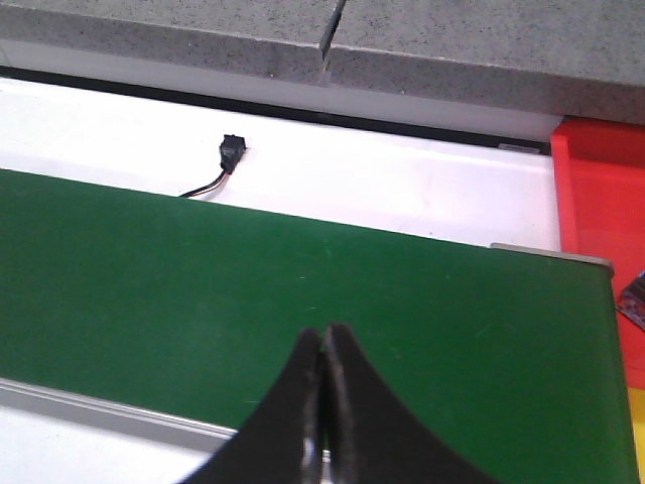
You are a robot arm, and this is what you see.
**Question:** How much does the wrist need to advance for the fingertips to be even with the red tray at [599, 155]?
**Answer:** About 36.6 cm

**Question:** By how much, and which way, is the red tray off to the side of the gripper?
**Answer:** 25.5 cm to the right

